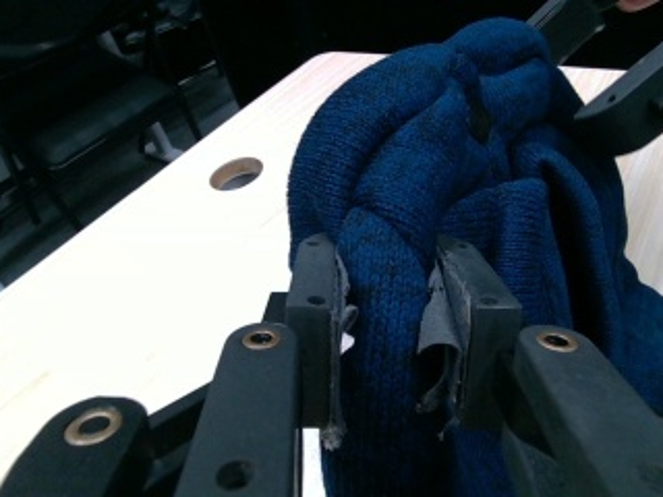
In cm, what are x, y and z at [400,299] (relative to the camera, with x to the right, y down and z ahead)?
(1.3, 0.9, 8.3)

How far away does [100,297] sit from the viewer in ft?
1.083

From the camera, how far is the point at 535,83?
14.4 centimetres

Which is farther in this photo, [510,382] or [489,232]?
[489,232]

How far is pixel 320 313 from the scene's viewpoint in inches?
2.83

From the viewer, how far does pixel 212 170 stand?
42.4cm

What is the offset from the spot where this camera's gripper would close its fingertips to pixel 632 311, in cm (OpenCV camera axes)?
(13.5, 2.4, 10.2)

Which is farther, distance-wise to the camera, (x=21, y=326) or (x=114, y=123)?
(x=114, y=123)

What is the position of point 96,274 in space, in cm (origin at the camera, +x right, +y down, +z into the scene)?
(-18.0, 2.0, 35.0)

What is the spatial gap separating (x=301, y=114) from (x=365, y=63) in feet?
0.397

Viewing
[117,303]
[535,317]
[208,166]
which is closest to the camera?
[535,317]

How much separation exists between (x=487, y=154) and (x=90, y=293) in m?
0.315

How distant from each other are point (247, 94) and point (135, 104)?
0.313m

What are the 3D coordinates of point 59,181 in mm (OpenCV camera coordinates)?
(-660, -163, 1107)

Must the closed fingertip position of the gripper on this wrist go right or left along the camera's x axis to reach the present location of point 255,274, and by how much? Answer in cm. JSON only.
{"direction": "left", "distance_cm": 6.5}

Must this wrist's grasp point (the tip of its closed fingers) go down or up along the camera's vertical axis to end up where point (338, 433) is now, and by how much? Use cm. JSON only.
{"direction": "down", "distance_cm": 2.5}

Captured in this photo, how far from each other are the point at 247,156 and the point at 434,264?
0.362 meters

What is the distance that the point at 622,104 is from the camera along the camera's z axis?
13.0 centimetres

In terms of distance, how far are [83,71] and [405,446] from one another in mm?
1488

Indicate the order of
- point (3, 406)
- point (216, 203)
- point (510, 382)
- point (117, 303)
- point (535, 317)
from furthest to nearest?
point (216, 203) → point (117, 303) → point (3, 406) → point (535, 317) → point (510, 382)

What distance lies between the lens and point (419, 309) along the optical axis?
0.084 m

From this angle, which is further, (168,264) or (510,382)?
(168,264)

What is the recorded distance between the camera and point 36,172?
107.9 centimetres

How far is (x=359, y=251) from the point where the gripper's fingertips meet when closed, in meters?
0.028

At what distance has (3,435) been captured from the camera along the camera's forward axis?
0.857 feet

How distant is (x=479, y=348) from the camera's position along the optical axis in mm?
72

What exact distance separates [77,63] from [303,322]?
1.497 metres
